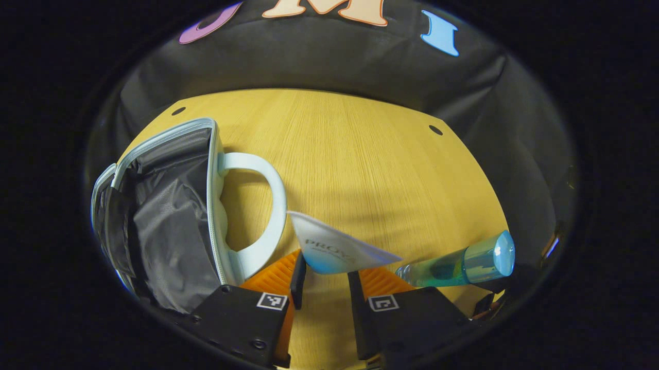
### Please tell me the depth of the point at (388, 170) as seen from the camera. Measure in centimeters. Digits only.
26.3

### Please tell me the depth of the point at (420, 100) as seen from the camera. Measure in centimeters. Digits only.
44.8

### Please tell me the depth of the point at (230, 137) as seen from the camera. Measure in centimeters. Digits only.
25.5

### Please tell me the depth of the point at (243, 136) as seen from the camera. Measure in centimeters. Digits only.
26.0

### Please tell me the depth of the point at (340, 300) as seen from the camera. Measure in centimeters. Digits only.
13.6

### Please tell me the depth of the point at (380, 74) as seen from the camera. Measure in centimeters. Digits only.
37.1

